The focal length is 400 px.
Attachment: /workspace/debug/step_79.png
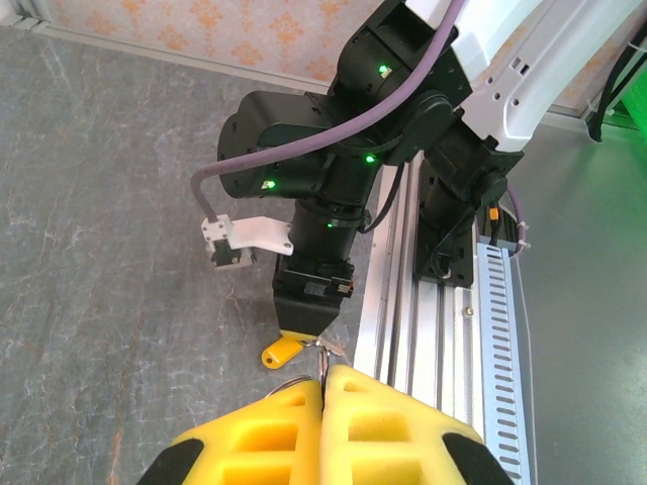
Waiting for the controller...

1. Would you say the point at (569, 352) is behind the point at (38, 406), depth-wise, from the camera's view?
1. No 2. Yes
2
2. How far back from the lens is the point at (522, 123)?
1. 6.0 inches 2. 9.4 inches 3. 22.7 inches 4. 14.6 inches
4
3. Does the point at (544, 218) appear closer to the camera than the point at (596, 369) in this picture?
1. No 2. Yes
1
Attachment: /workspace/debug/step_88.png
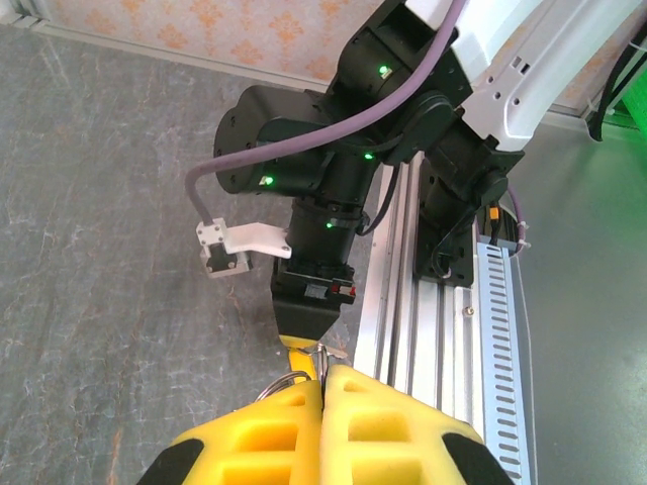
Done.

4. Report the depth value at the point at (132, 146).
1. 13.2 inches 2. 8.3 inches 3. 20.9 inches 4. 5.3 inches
3
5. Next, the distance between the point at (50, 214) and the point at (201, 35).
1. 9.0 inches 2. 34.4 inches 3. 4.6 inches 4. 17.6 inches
4
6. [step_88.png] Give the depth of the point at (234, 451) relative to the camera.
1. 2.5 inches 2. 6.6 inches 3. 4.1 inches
1
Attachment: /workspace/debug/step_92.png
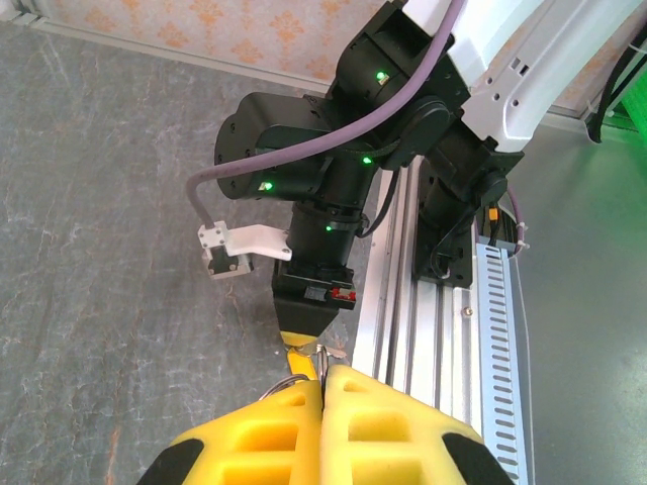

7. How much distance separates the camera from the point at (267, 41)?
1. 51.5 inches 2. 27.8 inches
2
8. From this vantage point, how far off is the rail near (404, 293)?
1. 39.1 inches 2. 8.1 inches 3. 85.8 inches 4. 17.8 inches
4
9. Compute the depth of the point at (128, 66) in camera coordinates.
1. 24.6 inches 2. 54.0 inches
1
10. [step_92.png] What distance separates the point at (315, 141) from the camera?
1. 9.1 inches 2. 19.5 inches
1
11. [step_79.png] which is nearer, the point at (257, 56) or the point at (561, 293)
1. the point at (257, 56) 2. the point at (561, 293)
2
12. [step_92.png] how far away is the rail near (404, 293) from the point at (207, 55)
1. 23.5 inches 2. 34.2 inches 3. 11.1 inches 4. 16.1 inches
1
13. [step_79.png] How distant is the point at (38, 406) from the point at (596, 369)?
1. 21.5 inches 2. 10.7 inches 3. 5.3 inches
1
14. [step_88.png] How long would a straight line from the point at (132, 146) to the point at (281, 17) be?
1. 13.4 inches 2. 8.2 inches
1
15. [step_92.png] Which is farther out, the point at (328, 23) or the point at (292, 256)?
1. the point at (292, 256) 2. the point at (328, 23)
2
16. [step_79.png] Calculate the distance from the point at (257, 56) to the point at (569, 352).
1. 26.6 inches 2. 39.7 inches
1
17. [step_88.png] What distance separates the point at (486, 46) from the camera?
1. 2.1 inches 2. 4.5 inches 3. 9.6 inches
3
